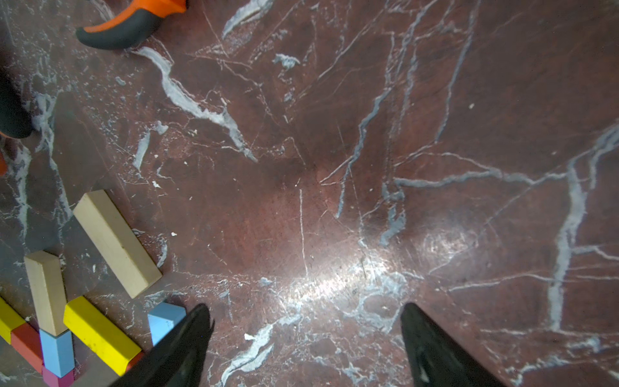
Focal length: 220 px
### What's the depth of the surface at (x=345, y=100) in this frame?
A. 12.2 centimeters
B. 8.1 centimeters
A

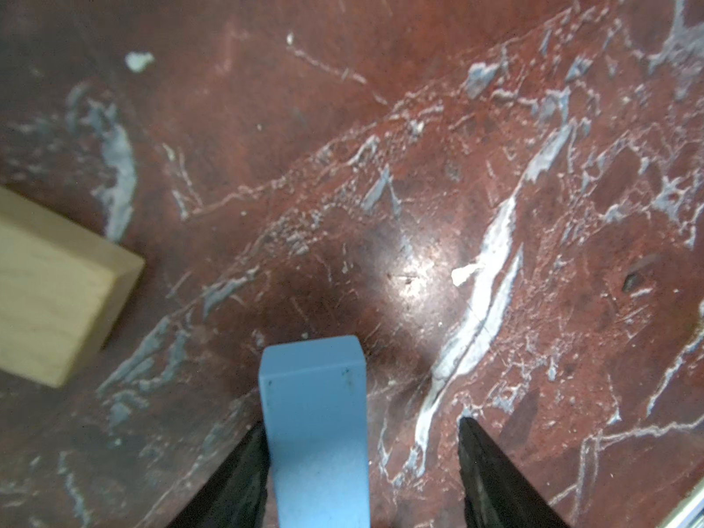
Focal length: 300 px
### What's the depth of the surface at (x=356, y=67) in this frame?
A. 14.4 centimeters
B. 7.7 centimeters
B

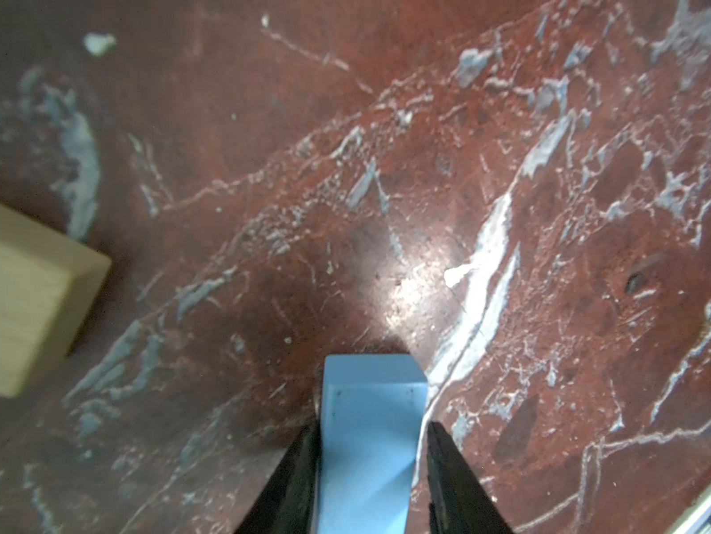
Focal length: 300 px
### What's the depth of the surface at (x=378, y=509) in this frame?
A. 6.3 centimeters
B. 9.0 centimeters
B

